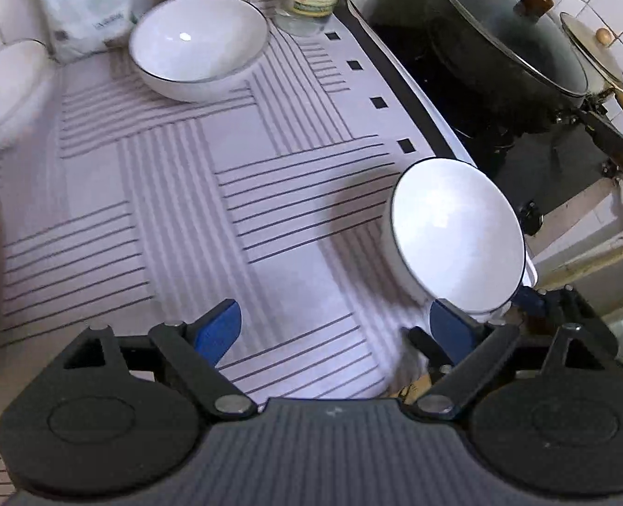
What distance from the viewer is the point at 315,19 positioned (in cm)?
30.2

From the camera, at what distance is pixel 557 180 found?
475 millimetres

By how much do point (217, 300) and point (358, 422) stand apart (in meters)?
0.186

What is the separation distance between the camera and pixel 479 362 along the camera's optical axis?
0.073 metres

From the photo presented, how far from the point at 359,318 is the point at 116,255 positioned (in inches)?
7.12

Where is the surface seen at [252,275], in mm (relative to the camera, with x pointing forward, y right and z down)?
(241, -41, 16)

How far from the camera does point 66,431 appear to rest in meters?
0.047

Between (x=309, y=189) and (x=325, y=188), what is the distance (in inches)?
0.53

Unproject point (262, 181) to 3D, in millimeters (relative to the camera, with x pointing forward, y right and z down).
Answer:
(267, -38, -55)

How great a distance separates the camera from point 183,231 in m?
0.239

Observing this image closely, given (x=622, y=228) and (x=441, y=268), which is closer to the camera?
(x=441, y=268)

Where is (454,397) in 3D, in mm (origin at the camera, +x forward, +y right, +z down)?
(63, 29, 30)

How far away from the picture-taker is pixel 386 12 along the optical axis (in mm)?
421

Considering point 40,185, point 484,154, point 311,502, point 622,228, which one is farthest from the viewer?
point 622,228

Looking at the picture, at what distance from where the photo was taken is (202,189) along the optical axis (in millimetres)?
254

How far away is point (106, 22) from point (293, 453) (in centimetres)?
35.5

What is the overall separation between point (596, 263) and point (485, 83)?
79.2 cm

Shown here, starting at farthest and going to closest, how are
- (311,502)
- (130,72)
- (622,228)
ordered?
(622,228) > (130,72) > (311,502)

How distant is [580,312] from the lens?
0.220m

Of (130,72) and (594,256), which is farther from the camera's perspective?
(594,256)

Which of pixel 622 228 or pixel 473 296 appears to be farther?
pixel 622 228

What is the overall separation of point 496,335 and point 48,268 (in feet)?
0.896

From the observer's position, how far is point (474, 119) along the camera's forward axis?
0.362 metres
